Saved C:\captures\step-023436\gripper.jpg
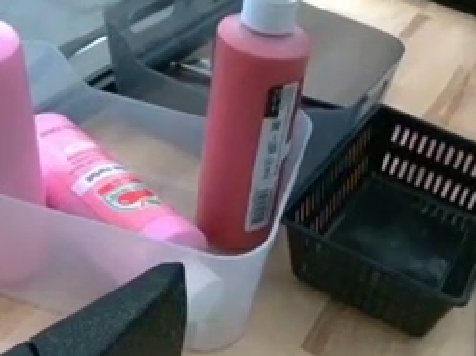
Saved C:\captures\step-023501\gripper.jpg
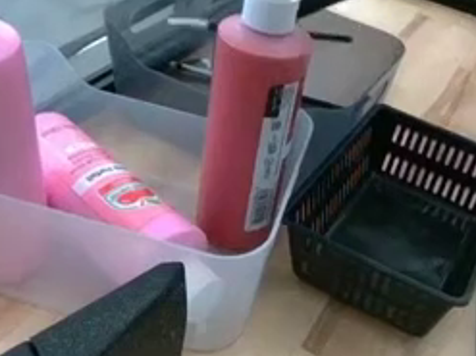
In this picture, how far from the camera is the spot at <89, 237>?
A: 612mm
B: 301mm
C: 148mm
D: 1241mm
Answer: B
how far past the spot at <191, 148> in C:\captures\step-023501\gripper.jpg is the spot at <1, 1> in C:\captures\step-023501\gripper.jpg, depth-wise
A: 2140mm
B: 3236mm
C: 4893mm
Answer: A
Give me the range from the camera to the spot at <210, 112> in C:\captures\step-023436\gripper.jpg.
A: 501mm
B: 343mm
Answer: B
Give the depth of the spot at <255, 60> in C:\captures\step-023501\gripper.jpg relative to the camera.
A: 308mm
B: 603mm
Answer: A
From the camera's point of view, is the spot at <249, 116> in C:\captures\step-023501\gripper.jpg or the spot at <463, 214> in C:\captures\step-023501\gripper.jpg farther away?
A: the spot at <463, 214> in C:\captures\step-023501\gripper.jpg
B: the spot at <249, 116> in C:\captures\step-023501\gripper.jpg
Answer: A
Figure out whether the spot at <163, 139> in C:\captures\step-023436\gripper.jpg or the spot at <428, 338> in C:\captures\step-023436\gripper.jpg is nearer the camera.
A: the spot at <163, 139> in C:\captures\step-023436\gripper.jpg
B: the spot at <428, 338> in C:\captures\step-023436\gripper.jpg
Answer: B
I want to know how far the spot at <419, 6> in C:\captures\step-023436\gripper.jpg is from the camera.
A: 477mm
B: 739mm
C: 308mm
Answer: B
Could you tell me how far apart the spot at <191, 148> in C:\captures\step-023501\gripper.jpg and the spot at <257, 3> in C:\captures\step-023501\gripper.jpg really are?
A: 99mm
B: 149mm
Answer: B
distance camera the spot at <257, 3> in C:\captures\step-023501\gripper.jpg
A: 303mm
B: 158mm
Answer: A
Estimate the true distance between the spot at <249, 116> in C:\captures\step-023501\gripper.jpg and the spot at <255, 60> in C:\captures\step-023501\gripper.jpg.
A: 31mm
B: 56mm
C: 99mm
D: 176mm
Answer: A
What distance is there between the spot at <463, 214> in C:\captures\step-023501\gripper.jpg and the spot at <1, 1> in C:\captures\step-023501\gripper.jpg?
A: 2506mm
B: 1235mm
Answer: A
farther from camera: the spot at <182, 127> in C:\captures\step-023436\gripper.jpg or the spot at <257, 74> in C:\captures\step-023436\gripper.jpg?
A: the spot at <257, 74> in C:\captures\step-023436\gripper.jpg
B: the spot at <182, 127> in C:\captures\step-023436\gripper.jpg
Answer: B
